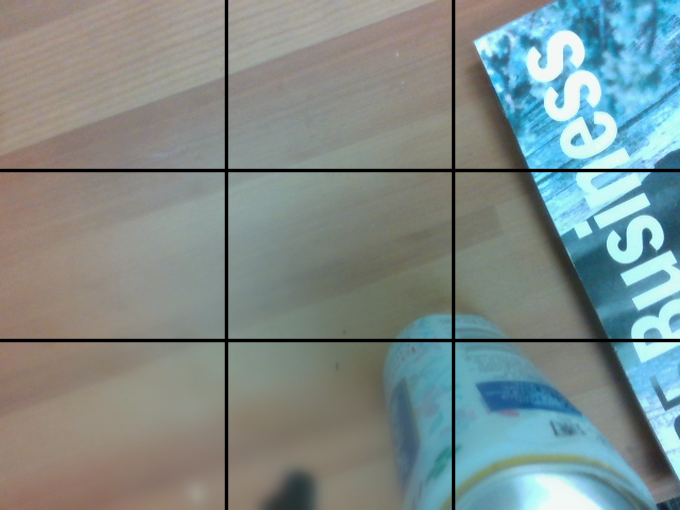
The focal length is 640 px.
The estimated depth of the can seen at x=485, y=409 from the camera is 152 mm.
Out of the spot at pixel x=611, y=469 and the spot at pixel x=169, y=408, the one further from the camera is the spot at pixel x=169, y=408.
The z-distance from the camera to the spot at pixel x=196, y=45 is 267 mm.
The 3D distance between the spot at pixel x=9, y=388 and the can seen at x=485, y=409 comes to 214 mm.
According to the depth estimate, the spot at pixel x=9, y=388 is 275 mm from the camera.
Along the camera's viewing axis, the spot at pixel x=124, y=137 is 269 mm out.
